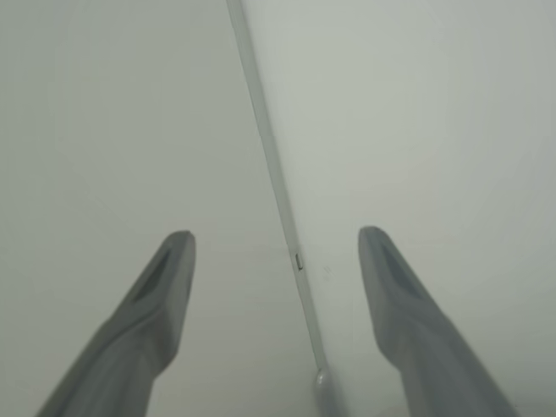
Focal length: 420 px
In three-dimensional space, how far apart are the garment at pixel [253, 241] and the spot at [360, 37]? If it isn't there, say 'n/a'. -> n/a
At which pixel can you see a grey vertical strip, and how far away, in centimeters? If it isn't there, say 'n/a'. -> [265, 132], 61.3 cm
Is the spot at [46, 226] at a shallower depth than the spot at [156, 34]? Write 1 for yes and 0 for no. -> 1
